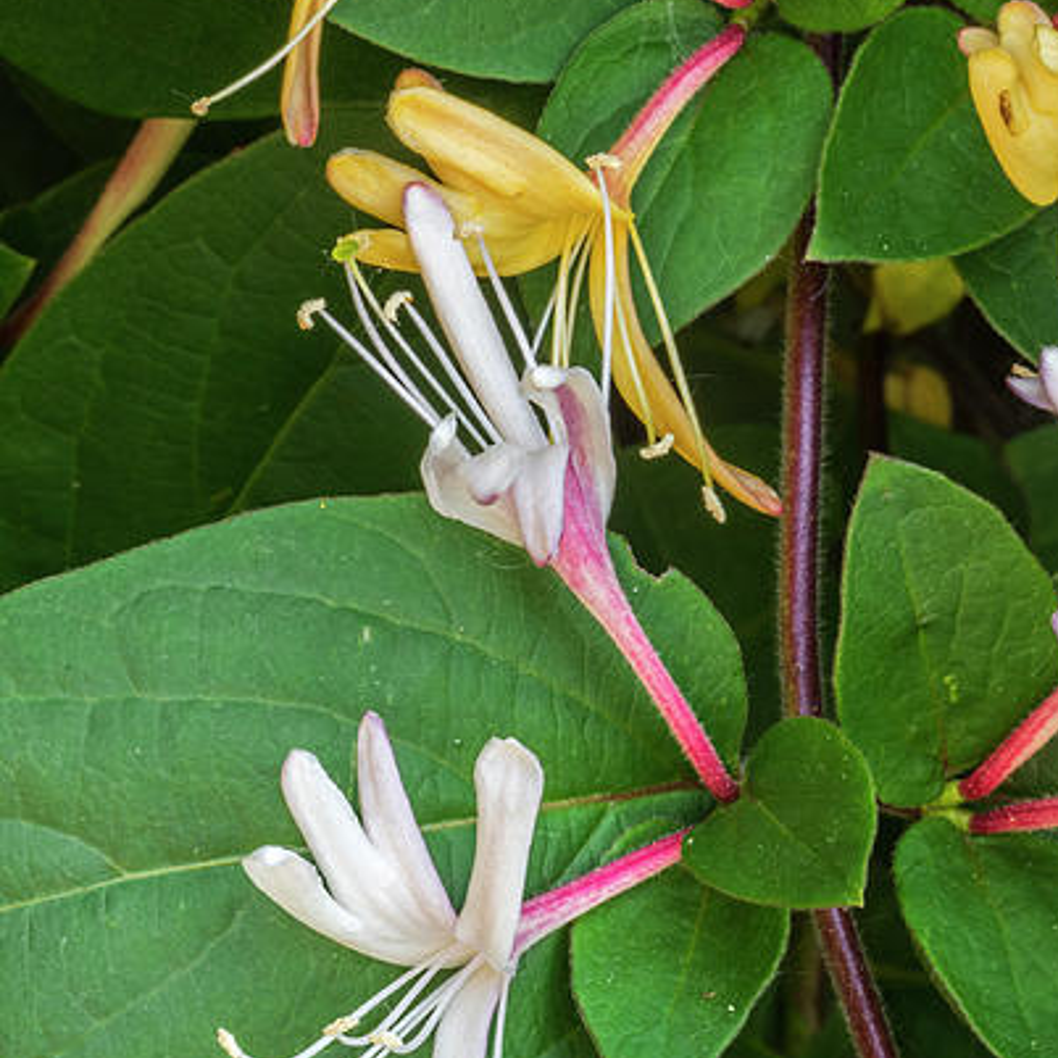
Let me know the depth of the point at column 19, row 548. Use millimeters.
About 319 mm.
please estimate depth for the honeysuckle flower at column 509, row 440
Use millimeters.
About 269 mm.
Guess how far the white honeysuckle flower at column 414, row 940 is from the lens. Use millimeters.
About 267 mm.
Checking: how far is the point at column 151, row 393 from my camera right now? Use millimeters.
About 315 mm.
What's the camera's distance to the point at column 227, row 938? Use millimeters.
About 272 mm.
camera to the point at column 654, row 998 distance pls
Use millimeters.
About 271 mm.
Could you tell me how far apart the white honeysuckle flower at column 414, row 940 and the honeysuckle flower at column 509, row 440 really are? Use millimeters.
About 35 mm.
